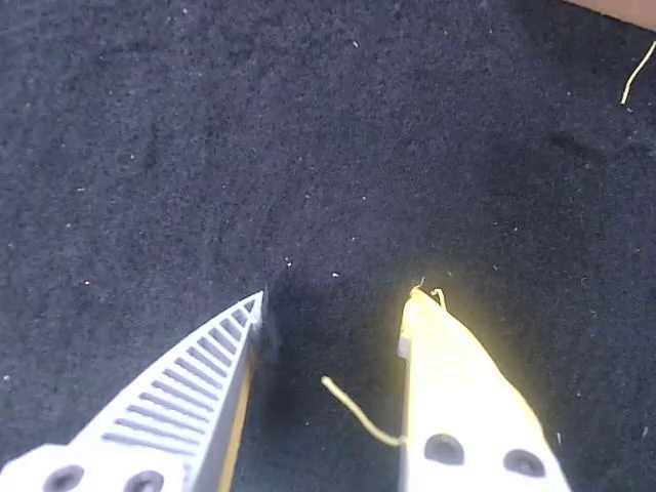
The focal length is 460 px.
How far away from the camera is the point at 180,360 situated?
10.0 centimetres

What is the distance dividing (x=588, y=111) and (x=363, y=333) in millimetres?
100

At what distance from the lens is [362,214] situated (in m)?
0.14

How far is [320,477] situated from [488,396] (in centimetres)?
6.5

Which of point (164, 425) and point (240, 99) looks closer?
point (164, 425)

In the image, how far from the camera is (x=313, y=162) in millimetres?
136

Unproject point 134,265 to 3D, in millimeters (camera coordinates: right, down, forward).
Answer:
(-50, 7, 128)

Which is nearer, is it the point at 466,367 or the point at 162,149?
the point at 466,367

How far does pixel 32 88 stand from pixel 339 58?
0.09 m

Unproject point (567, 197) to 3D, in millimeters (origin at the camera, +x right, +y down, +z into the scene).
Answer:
(76, -13, 143)

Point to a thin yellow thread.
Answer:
(354,411)

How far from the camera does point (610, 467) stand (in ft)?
0.44

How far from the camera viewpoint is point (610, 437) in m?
0.14

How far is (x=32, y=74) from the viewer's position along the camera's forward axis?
130 mm

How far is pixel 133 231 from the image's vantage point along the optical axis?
0.424 feet

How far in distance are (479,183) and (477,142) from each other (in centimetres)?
1.3

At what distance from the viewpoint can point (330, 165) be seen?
13.6 centimetres
